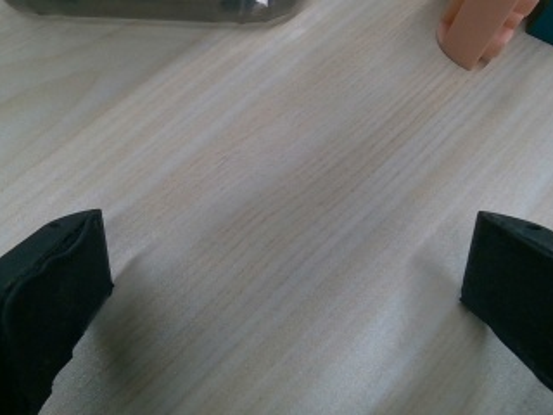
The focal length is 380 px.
depth of the spot at (424, 339): 9.7 cm.
the spot at (206, 25) depth from viewpoint: 14.2 cm.
closer to camera (the spot at (132, 313) vs the spot at (59, 37)): The spot at (132, 313).
